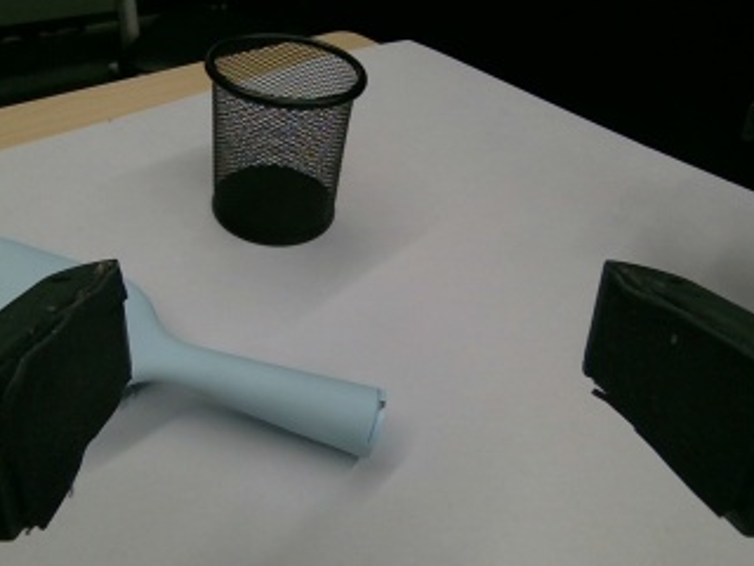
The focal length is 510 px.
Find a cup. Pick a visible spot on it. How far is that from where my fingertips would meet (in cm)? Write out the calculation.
Where the fingertips would meet: pixel (370, 292), depth: about 11.2 cm
Cup: pixel (288, 79), depth: about 32.7 cm
Ahead = object depth - fingertip depth = 32.7 - 11.2 = 21.5 cm
Right of the fingertips: about -3.3 cm
Down from the fingertips: about -13.3 cm
Distance = sqrt(ahead^2 + right^2 + down^2) = sqrt(21.5^2 + (-3.3)^2 + (-13.3)^2) = 25.5 cm
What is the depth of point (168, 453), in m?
0.221
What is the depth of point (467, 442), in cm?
24.5
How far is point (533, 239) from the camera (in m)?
0.367
